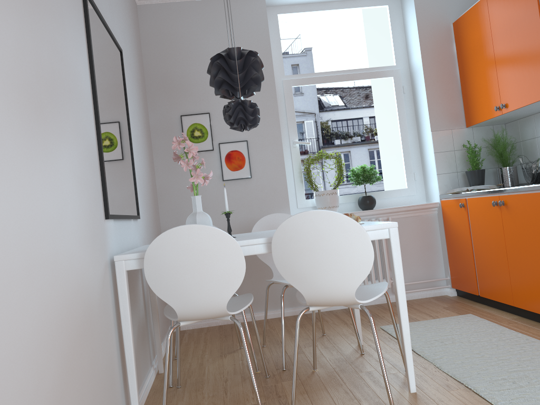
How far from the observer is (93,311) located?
1.73 m

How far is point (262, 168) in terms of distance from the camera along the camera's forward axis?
398 cm

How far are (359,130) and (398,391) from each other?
8.50 ft

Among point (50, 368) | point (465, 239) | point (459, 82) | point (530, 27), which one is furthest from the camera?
point (459, 82)

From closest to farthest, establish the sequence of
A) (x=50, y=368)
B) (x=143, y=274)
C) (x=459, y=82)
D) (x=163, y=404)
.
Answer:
1. (x=50, y=368)
2. (x=163, y=404)
3. (x=143, y=274)
4. (x=459, y=82)

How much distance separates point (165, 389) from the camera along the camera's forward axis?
2.02 meters

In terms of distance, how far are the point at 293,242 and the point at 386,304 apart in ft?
7.51

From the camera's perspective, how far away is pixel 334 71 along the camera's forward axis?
4.26 m

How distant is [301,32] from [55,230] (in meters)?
3.43

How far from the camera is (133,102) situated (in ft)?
10.5

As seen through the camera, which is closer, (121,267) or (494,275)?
(121,267)

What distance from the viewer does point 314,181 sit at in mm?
4181

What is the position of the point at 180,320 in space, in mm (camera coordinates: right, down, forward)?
(-340, 551, 2093)

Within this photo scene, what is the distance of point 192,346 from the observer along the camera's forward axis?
331 centimetres

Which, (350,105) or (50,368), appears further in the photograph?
(350,105)

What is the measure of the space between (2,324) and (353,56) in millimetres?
3902

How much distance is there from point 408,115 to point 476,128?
0.58m

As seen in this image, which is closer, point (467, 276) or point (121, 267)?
point (121, 267)

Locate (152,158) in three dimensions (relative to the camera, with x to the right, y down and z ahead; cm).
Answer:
(-85, -32, 384)

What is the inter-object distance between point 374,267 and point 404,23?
2.24 metres

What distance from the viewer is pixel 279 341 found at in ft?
10.5

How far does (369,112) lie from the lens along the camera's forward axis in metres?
4.25

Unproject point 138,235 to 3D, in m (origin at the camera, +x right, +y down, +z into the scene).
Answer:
(-0.71, 0.23, 2.82)
